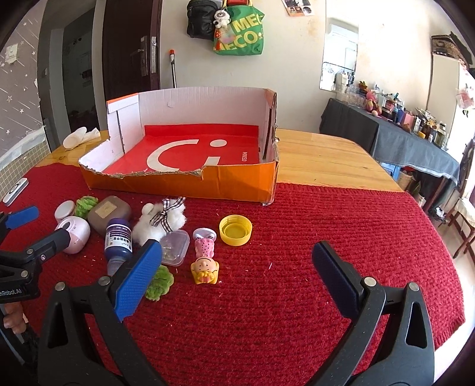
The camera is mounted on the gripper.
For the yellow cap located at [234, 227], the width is 3.1 cm.
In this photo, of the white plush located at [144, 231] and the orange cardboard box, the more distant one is the orange cardboard box.
